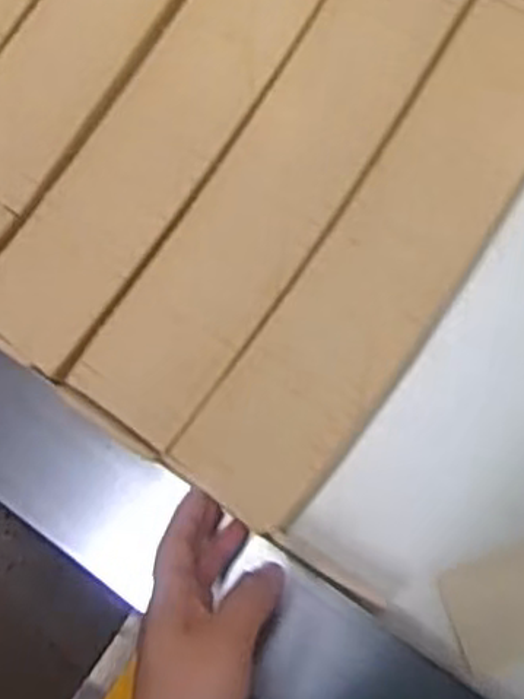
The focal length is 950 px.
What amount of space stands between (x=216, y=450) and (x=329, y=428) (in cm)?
6.6

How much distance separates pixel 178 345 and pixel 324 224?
11.2 cm

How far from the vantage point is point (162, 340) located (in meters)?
0.557

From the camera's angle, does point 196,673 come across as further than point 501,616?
No

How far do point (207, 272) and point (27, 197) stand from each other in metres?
0.126

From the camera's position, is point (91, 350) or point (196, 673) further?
point (91, 350)

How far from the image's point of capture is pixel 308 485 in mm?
542

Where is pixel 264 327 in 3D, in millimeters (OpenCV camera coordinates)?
(2, -13, 555)

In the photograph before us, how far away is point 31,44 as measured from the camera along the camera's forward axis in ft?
1.955

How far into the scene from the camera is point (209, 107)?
1.885 feet

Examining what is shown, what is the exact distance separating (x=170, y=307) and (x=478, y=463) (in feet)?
0.685

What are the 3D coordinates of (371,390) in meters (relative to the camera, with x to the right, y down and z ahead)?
(0.061, 0.022, 0.541)

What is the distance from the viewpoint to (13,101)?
0.591 m

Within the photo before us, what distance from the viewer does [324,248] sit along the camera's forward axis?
0.557 metres

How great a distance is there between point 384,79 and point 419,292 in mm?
135

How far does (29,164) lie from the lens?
580 millimetres

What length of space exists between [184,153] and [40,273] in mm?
116

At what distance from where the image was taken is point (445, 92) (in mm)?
564

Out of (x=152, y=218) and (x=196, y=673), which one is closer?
(x=196, y=673)

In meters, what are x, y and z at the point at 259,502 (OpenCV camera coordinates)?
(-0.002, 0.086, 0.546)

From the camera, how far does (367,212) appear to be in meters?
0.557
